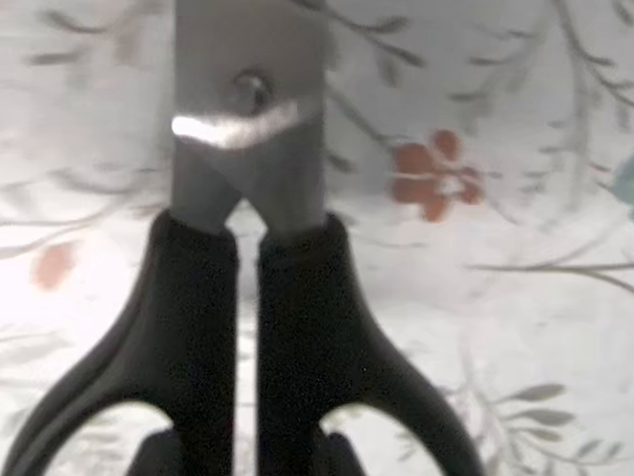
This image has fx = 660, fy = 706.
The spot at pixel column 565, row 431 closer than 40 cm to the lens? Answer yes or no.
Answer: yes
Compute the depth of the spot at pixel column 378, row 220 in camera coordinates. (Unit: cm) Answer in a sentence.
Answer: The spot at pixel column 378, row 220 has a depth from the camera of 14.1 cm.
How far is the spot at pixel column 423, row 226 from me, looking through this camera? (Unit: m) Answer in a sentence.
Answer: The distance between the lens and the spot at pixel column 423, row 226 is 0.143 m.
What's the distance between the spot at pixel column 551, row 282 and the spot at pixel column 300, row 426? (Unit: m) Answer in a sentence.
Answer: The vector from the spot at pixel column 551, row 282 to the spot at pixel column 300, row 426 has a length of 0.081 m.
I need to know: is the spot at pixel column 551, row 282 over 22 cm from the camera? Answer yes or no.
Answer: no
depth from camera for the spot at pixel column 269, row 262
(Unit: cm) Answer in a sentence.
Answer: Seen from the camera, the spot at pixel column 269, row 262 lies at a depth of 8.9 cm.
